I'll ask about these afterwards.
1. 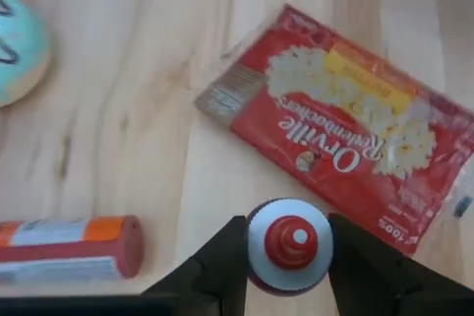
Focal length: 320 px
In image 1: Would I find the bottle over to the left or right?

left

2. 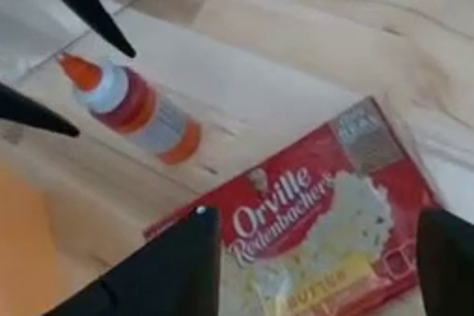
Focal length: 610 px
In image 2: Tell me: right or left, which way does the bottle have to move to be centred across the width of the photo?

right

